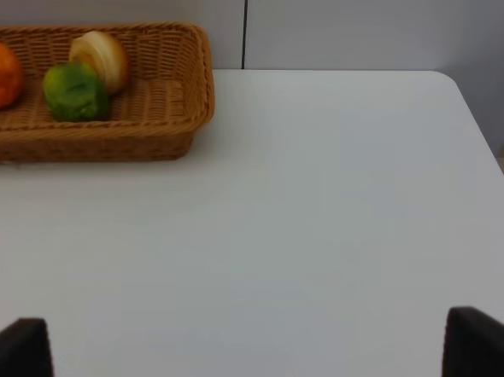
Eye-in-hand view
Is the orange-tan basket located at (171,129) within a radius of 57 cm around the gripper fingertips?
Yes
